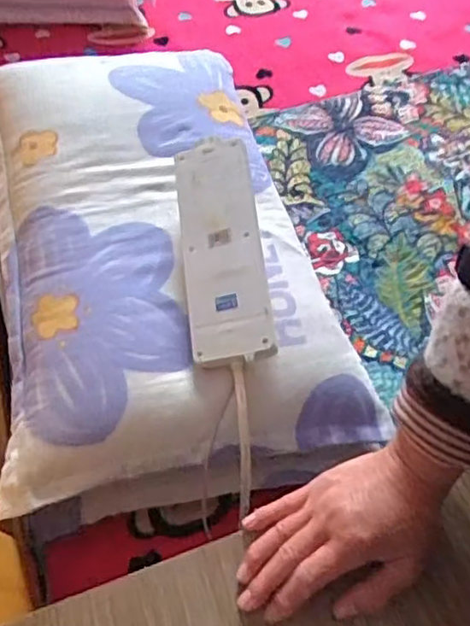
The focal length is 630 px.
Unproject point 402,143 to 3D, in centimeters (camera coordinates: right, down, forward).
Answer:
(31.0, -31.6, 116.7)

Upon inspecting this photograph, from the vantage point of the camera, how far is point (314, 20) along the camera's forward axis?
1406 mm

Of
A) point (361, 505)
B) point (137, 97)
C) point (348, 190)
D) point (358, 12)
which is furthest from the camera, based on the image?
point (358, 12)

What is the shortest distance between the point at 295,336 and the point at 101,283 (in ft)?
0.78

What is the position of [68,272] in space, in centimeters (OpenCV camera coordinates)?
(-20.1, -4.9, 75.0)

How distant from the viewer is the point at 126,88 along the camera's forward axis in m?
0.92

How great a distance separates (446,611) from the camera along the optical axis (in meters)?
0.47

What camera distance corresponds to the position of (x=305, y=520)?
47.3 cm

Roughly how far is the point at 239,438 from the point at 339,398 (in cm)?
12.8

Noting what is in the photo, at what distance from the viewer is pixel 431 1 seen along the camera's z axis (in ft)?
4.76

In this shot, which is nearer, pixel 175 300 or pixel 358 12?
pixel 175 300

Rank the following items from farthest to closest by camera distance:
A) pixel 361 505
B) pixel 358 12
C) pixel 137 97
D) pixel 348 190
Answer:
1. pixel 358 12
2. pixel 348 190
3. pixel 137 97
4. pixel 361 505

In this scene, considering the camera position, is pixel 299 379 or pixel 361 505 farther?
pixel 299 379

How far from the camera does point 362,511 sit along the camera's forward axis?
1.485 ft

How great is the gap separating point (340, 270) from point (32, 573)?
593 millimetres

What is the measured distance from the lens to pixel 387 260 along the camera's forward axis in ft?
3.28

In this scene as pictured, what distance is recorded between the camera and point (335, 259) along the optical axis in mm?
994

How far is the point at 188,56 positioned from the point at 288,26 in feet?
1.56

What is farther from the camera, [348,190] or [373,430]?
[348,190]

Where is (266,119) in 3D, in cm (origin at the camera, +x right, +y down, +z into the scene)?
(6.0, -37.1, 118.4)

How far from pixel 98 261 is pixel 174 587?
1.343 feet

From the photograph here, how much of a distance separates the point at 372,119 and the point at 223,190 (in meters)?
0.57

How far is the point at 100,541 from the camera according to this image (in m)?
0.71
